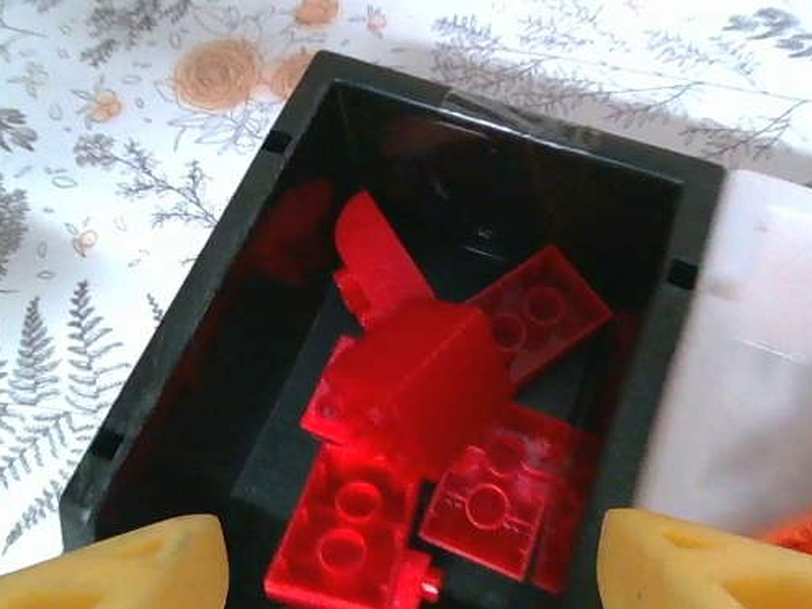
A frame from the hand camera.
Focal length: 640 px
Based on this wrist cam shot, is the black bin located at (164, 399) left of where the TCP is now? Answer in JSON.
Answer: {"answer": true}
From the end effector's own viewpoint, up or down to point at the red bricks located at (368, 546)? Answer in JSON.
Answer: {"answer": "down"}
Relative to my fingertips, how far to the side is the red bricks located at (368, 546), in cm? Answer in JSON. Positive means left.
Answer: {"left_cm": 1}
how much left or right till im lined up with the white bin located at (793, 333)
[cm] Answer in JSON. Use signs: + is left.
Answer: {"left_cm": -13}
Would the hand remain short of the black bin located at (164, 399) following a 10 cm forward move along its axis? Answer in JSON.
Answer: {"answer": false}
